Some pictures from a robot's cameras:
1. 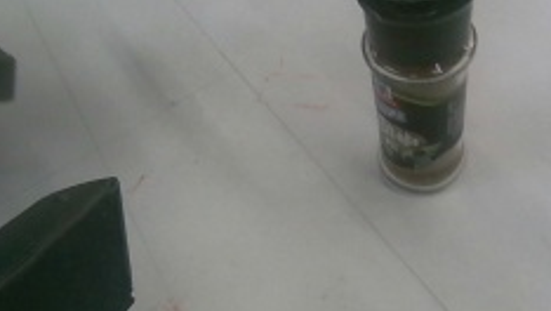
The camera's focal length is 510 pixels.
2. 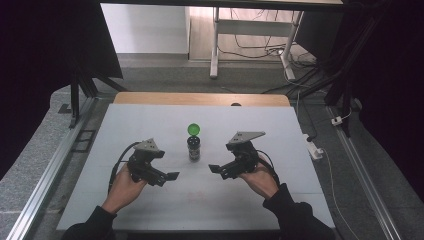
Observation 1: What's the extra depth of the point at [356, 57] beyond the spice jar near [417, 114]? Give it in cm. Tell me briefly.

Something like 10.7 cm.

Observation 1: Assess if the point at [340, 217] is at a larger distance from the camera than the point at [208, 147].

No.

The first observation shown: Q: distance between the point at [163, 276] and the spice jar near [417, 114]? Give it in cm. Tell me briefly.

Around 13.7 cm.

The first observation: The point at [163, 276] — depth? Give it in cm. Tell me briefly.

I'd say 24.2 cm.

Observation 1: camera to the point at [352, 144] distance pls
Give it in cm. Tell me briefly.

Looks like 26.1 cm.

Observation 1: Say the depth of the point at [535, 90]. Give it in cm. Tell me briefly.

Somewhere near 25.3 cm.

